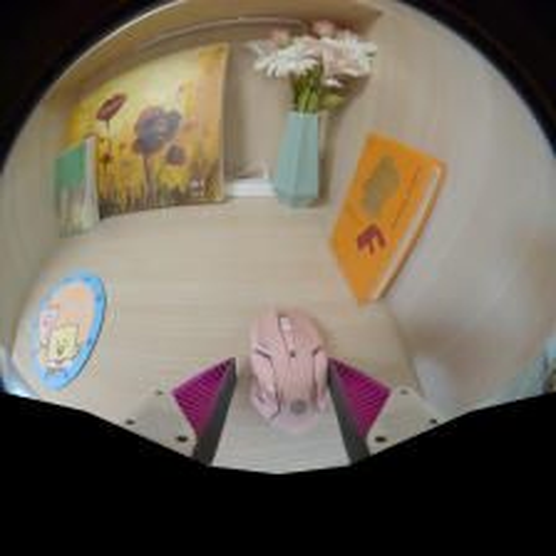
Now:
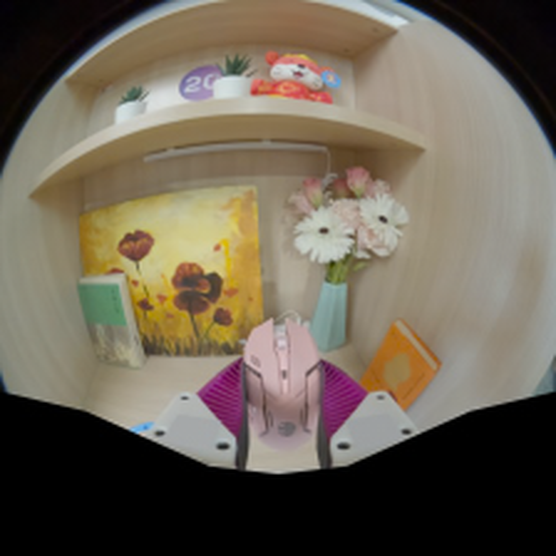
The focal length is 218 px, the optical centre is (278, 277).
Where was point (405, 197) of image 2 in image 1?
[373, 38]
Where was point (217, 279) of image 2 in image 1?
[175, 116]
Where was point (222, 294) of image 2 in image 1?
[178, 130]
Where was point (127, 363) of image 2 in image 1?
[80, 227]
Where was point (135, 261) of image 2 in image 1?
[106, 120]
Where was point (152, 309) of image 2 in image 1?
[112, 160]
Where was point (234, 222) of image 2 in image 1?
[201, 68]
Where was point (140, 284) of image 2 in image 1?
[106, 139]
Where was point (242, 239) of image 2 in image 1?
[206, 79]
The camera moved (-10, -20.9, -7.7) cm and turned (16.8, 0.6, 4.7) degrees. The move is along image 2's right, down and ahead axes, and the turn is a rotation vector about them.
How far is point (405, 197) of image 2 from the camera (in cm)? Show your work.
Same point in image 1: (373, 38)
Lens distortion: too large to triangulate
Depth ≈ 31.3 cm
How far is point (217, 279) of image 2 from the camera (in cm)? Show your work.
Same point in image 1: (175, 116)
Lens distortion: too large to triangulate
Depth ≈ 45.9 cm
